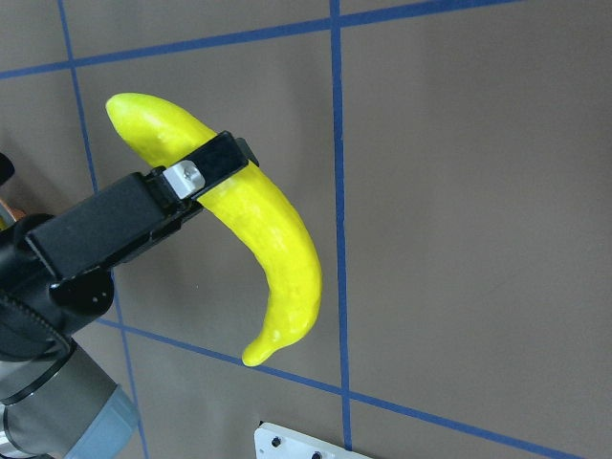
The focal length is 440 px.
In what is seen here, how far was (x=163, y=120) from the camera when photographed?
0.246 m

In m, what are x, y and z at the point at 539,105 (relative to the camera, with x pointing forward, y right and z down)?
(0.345, 0.183, -0.096)

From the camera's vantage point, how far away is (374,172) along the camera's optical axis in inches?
16.86

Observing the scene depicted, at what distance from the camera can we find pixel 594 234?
1.148 ft

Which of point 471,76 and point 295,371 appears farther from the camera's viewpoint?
point 295,371

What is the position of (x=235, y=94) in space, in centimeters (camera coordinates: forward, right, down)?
(48.5, -7.7, -14.7)

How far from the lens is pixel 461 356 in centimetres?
43.5

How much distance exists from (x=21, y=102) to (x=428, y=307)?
68.1 centimetres

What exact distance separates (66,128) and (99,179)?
0.093m

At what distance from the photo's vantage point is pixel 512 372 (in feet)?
1.356

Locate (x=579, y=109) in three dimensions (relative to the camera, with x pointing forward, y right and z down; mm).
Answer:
(333, 207, -90)

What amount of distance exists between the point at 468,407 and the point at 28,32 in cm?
75.8

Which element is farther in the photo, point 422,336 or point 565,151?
point 422,336

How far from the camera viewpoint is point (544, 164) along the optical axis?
13.95 inches

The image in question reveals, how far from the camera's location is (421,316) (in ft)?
1.460

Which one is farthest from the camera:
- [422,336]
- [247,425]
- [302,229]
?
[247,425]

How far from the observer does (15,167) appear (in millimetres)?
748

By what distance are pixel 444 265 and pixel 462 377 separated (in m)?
0.118

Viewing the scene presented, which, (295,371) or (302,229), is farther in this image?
(295,371)

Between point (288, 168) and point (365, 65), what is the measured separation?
0.134 m

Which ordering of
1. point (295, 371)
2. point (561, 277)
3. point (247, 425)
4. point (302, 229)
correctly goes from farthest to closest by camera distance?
point (247, 425)
point (295, 371)
point (561, 277)
point (302, 229)

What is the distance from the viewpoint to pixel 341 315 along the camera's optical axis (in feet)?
1.618

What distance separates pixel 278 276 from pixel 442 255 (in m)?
0.200
